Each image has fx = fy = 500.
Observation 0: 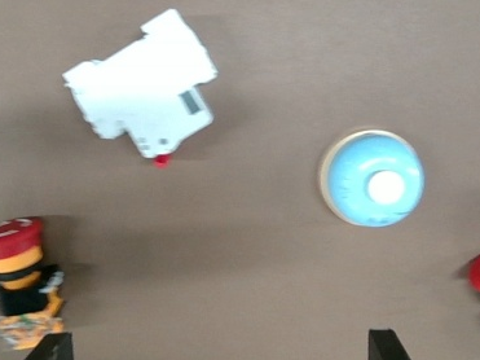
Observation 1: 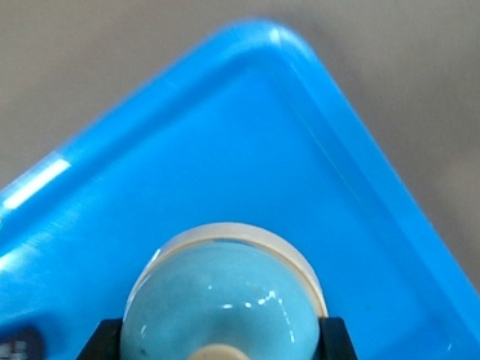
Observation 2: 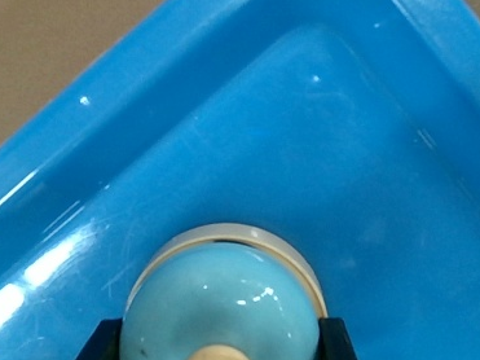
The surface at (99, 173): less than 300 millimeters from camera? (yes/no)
yes

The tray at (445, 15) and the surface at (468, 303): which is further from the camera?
the surface at (468, 303)

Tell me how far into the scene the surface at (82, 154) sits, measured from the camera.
139 millimeters

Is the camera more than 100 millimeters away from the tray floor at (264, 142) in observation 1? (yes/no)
yes

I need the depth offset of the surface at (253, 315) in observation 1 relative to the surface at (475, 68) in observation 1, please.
-155 millimeters

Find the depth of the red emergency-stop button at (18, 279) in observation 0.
312 millimeters

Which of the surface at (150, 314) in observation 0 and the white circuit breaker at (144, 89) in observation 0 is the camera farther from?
the surface at (150, 314) in observation 0

